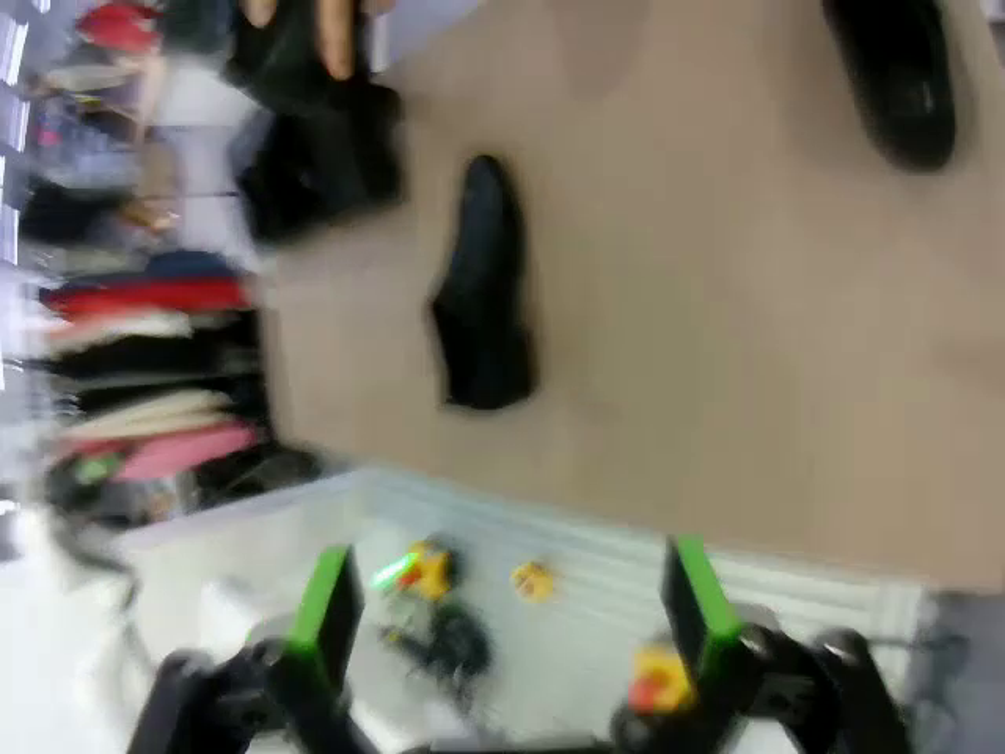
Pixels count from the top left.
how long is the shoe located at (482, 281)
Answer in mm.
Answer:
262 mm
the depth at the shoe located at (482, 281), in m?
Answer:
0.545 m
